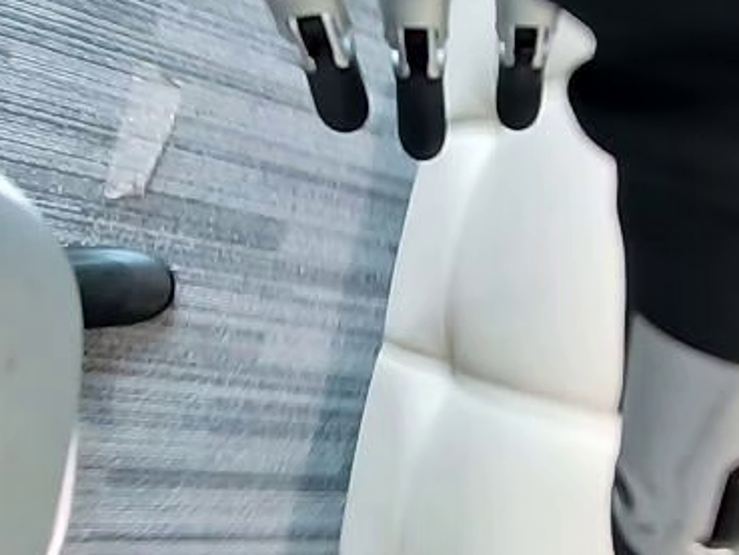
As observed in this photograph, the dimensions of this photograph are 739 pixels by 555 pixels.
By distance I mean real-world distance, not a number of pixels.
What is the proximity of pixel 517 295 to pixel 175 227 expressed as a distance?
1.198 ft

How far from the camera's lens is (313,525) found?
650 mm

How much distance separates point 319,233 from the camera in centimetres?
65.2

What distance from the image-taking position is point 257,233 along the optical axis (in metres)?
0.635

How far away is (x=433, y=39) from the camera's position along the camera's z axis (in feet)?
0.507

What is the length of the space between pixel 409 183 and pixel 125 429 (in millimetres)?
361

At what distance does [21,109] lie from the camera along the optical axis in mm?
584

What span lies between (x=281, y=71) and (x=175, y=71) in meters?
0.097

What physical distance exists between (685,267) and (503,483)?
0.326 metres

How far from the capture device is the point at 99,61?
599 mm

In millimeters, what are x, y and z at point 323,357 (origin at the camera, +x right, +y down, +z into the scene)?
(-45, 81, 653)

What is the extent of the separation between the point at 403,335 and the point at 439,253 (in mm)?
83

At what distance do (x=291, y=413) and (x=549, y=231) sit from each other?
1.244ft

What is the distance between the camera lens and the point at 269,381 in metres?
0.639

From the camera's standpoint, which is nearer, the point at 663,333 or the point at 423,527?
the point at 663,333

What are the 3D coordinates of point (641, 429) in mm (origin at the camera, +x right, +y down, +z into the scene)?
(34, 19, 73)

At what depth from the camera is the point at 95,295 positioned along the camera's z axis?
1.881 feet

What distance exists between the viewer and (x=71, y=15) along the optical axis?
594 mm

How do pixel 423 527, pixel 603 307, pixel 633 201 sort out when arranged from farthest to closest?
pixel 423 527
pixel 603 307
pixel 633 201

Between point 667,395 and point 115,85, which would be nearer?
point 667,395

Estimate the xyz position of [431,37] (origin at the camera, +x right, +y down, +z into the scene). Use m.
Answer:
(0.016, -0.062, 0.154)

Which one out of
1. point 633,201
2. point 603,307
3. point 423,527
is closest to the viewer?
point 633,201

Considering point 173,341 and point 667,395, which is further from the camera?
point 173,341
